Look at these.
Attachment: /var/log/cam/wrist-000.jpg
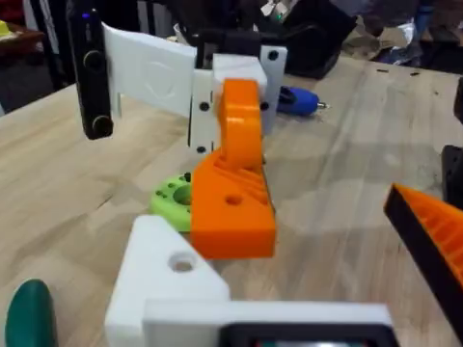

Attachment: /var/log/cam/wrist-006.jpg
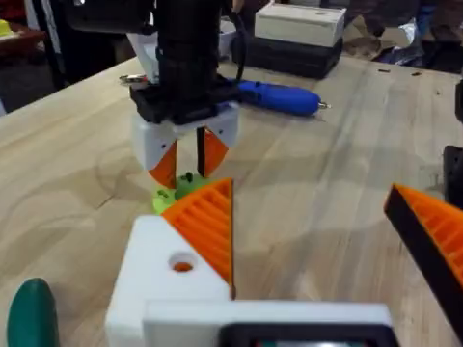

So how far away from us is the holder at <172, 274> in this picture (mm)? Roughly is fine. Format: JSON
{"value_mm": 128}
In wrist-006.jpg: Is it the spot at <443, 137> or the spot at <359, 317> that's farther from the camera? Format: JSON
{"value": "spot at <443, 137>"}
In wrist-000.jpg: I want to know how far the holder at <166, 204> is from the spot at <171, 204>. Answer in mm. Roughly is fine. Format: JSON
{"value_mm": 6}
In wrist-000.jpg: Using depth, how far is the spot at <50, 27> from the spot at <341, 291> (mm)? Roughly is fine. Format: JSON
{"value_mm": 2900}
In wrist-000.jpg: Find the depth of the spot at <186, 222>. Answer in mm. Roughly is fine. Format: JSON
{"value_mm": 381}
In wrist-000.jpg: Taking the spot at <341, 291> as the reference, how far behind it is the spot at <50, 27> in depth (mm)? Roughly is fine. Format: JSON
{"value_mm": 2226}
